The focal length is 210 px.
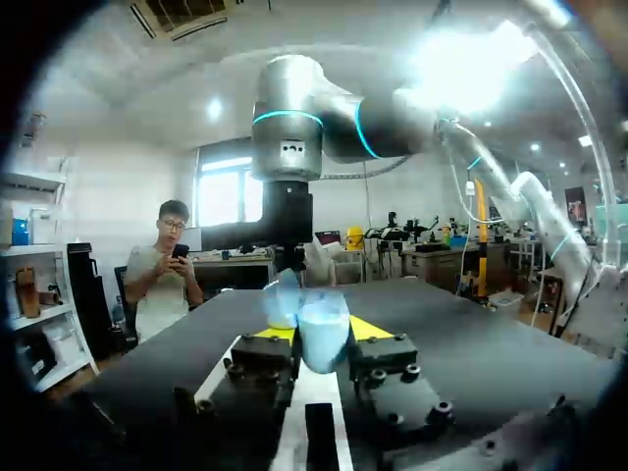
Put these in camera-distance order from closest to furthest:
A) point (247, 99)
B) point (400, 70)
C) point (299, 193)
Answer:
point (299, 193) → point (400, 70) → point (247, 99)

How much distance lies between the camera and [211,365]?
0.219m

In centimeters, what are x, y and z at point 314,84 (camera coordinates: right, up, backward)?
(-1.1, 20.0, -21.2)

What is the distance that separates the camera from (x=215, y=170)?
2.790 m

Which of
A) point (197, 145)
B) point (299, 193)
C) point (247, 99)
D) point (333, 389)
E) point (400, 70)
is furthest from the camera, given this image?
point (197, 145)

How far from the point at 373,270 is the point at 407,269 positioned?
808 millimetres

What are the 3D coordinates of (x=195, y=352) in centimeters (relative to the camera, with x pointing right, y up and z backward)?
(-20.3, -18.0, -24.6)

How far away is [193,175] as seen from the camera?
2.666 metres

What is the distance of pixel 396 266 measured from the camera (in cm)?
220.3

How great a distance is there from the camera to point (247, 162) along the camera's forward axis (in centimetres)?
278.0

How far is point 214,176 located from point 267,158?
317.8 cm

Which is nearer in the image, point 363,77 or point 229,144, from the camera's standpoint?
point 363,77

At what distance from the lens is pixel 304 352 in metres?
0.100

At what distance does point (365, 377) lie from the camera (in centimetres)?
6.6

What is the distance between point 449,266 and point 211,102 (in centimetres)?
303.6

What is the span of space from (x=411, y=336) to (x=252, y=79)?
2.512 meters

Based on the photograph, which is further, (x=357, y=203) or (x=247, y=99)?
(x=357, y=203)

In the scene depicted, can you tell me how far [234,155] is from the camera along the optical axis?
8.954 feet

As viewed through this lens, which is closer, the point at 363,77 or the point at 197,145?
the point at 363,77

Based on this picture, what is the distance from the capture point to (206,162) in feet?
8.945

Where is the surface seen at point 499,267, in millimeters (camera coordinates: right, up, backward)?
(1639, -255, -1380)

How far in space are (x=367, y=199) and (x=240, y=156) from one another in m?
1.964
